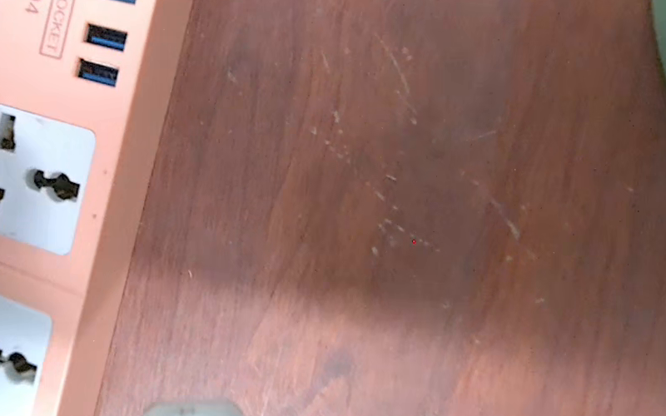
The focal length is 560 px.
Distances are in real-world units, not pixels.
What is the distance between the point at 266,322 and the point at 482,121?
0.084 metres

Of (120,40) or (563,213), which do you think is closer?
(120,40)

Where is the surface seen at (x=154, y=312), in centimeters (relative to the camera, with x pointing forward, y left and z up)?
(17.6, 5.8, -3.1)

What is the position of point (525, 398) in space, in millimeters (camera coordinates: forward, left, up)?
(177, -51, -49)

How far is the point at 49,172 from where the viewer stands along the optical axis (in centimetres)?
14.3

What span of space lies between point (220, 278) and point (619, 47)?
0.422 feet

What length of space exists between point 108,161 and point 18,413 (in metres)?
0.070

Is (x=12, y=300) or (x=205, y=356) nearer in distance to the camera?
(x=12, y=300)

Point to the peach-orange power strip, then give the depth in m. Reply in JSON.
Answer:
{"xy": [54, 154], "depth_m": 0.143}

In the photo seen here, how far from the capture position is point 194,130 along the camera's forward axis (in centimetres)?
17.4

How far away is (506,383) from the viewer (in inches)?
6.96

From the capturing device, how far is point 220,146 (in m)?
0.174

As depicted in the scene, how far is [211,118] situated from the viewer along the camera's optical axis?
0.570 ft

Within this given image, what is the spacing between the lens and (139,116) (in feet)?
0.496

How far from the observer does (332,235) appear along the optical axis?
6.90 inches

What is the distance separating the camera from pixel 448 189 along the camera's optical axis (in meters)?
0.175

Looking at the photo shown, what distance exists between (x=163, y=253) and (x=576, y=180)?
0.122 meters
